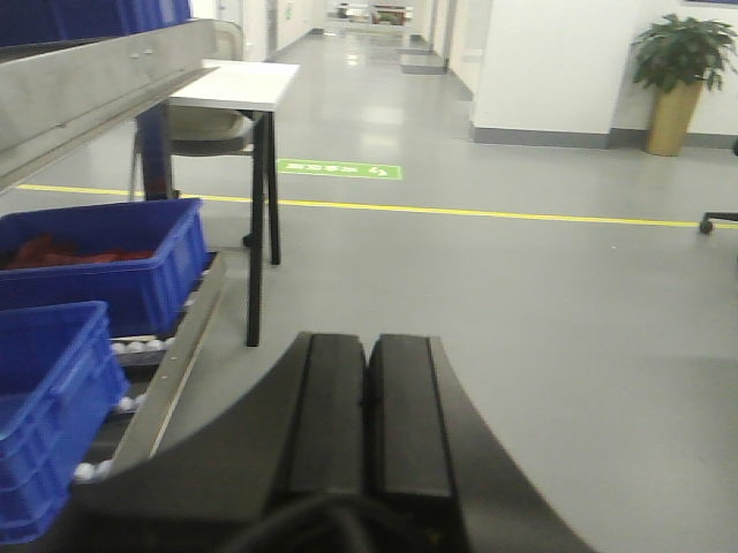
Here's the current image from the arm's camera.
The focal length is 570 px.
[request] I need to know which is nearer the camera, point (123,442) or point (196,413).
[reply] Point (123,442) sits closer.
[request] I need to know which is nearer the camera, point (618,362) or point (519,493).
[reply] Point (519,493) sits closer.
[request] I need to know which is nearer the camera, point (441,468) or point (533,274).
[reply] Point (441,468) sits closer.
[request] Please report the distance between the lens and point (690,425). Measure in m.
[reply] 1.50 meters, roughly.
